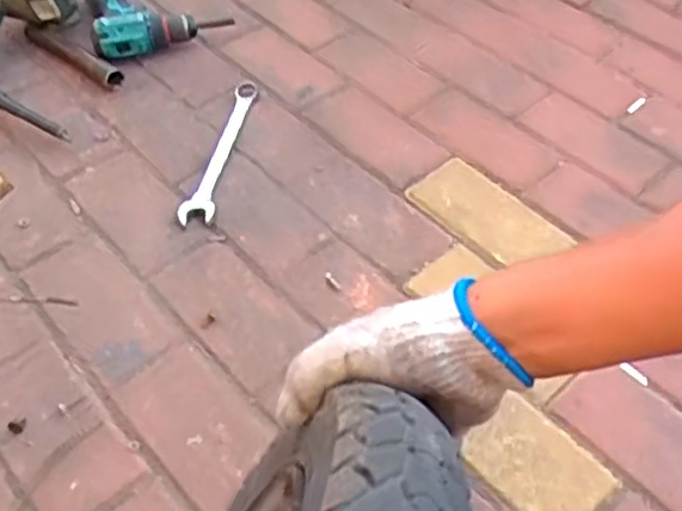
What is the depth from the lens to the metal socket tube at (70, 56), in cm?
107.5
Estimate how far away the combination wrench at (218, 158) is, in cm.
97.3
